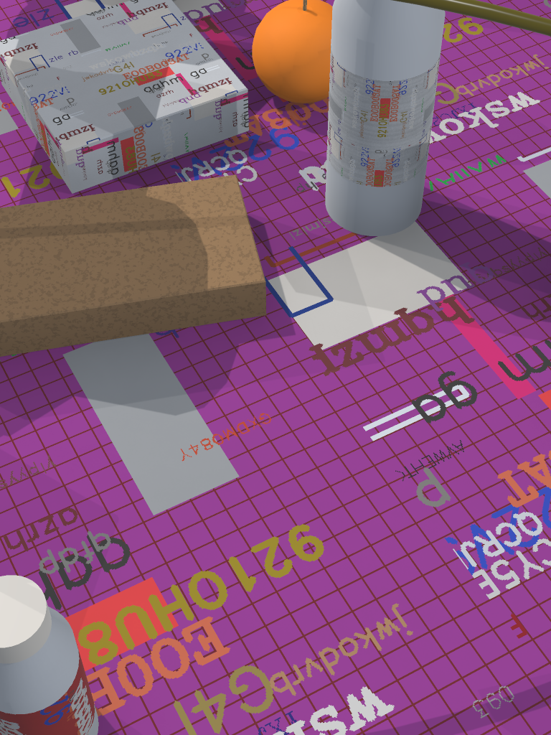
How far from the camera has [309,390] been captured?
650 mm

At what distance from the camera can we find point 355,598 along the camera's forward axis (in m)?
0.570

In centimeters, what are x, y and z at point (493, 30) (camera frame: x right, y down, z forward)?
(15.6, -24.1, 85.6)

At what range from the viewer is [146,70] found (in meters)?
0.771

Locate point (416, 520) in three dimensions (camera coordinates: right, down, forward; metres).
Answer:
(0.070, 0.077, 0.598)

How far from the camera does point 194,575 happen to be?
579 millimetres

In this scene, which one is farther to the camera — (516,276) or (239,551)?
(516,276)

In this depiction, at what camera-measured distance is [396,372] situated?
2.157 ft

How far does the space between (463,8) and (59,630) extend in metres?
0.294

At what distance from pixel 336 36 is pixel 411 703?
0.342 metres

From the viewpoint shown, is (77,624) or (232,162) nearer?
(77,624)

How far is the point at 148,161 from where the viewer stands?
29.96 inches

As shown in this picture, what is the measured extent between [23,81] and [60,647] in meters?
0.427

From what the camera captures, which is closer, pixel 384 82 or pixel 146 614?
pixel 146 614

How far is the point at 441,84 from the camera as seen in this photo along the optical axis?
0.817m

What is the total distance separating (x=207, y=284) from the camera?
66.0cm

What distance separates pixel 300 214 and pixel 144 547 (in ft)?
0.814
